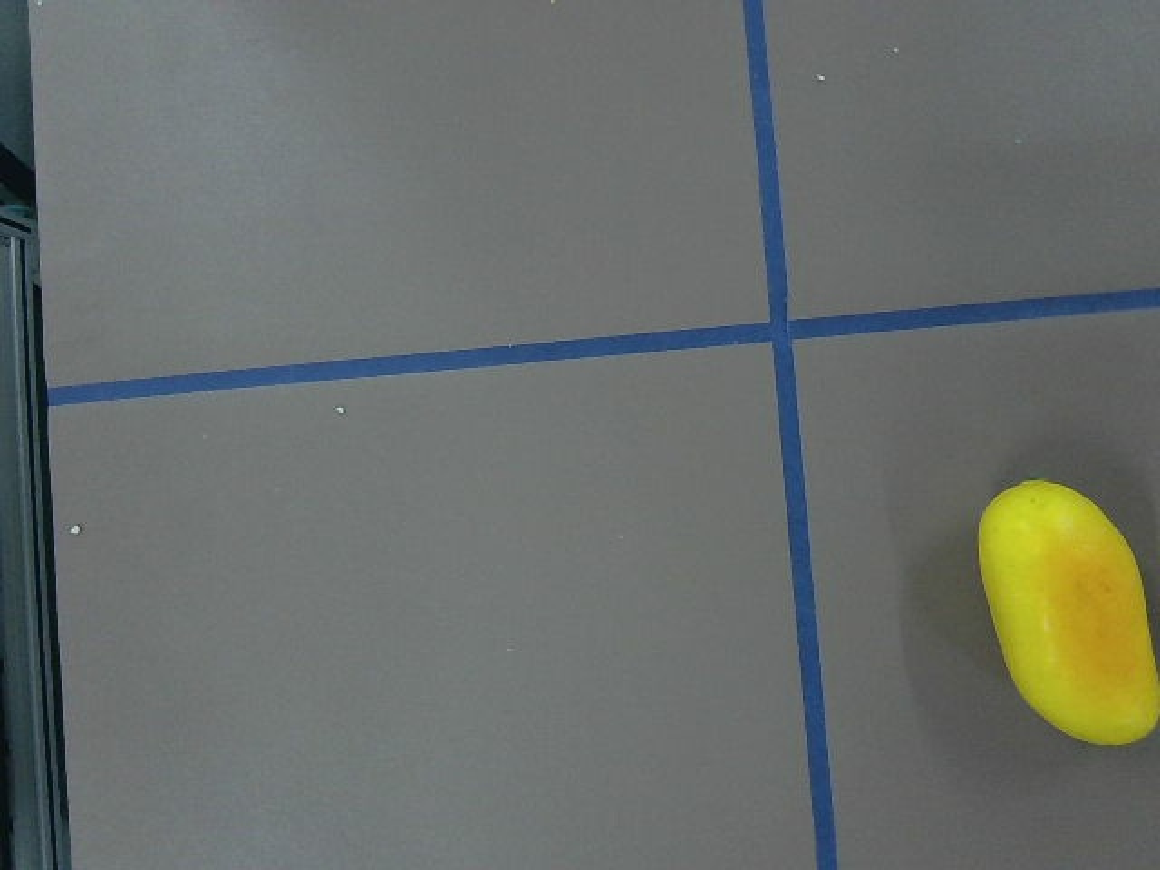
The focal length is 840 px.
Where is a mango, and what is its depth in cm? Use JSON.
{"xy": [1070, 611], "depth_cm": 35.1}
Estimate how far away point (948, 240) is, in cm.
41.5
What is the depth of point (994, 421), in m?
0.411
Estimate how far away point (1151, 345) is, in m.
0.405
